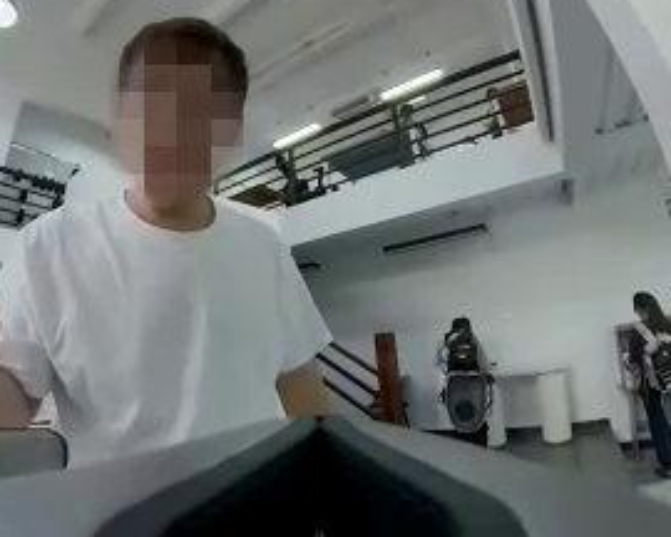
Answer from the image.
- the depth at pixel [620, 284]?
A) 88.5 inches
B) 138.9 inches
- B
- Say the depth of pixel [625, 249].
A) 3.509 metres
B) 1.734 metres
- A
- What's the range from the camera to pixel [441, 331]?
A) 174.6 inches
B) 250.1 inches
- A
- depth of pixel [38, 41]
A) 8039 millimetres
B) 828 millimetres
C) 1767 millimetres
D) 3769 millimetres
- D
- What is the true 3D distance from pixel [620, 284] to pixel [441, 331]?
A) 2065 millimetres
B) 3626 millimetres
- A
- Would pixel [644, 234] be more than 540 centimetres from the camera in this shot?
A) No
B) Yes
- A
